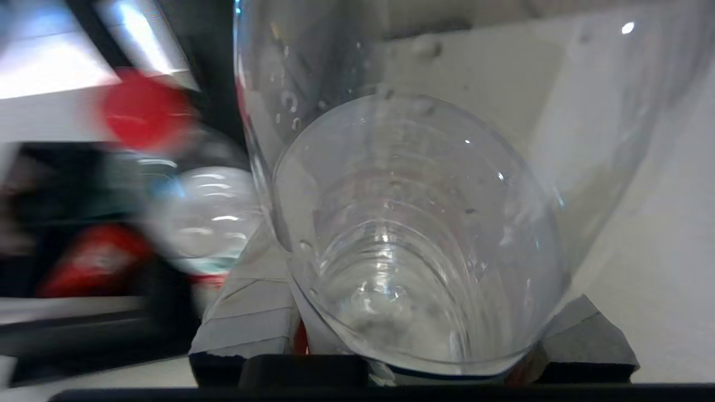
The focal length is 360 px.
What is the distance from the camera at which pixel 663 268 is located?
0.294 metres

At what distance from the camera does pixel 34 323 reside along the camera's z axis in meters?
0.230

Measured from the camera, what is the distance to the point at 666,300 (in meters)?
0.281

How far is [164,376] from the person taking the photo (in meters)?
0.275

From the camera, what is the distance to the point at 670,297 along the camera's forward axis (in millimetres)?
282

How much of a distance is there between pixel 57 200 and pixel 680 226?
1.739 ft

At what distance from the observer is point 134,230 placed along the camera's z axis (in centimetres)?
29.1

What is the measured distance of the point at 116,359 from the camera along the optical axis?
0.274 m

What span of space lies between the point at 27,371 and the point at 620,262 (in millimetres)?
482

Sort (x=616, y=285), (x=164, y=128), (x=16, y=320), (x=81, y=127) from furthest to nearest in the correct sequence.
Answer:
1. (x=81, y=127)
2. (x=616, y=285)
3. (x=16, y=320)
4. (x=164, y=128)

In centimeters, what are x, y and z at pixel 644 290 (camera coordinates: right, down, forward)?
(23.1, 7.1, 28.6)

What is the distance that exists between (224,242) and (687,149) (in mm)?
442

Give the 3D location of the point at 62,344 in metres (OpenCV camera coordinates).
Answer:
(-0.216, 0.103, 0.257)

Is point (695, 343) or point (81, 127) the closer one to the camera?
point (695, 343)

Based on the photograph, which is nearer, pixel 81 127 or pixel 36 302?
pixel 36 302

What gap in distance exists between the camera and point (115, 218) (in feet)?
0.940

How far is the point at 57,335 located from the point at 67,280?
0.038 m

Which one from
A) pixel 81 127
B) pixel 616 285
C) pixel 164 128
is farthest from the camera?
pixel 81 127

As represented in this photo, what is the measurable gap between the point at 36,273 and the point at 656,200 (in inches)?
20.35

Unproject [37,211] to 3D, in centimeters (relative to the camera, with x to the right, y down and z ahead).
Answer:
(-25.8, 0.7, 28.3)

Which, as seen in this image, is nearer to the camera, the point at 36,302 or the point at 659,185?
the point at 36,302

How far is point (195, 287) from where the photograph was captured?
0.299 metres

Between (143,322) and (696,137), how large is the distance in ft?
1.765
